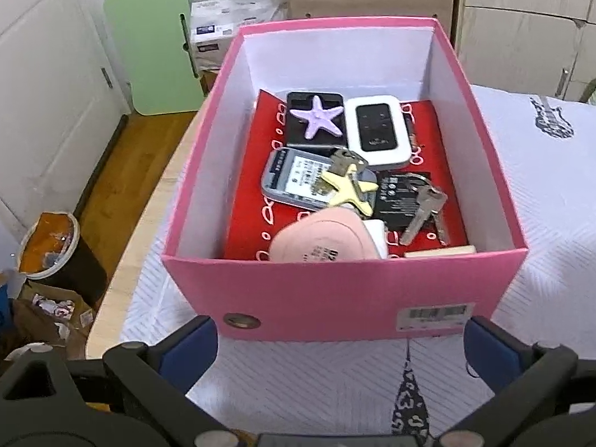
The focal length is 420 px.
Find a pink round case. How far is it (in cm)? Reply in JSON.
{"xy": [321, 245], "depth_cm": 28.0}
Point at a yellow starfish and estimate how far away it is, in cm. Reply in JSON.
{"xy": [350, 192], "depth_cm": 34.2}
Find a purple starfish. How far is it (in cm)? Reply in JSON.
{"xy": [316, 117], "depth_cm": 39.5}
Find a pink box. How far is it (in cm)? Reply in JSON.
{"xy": [340, 295], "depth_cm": 23.4}
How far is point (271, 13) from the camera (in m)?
1.16
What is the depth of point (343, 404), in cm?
26.4
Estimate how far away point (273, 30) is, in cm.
38.7
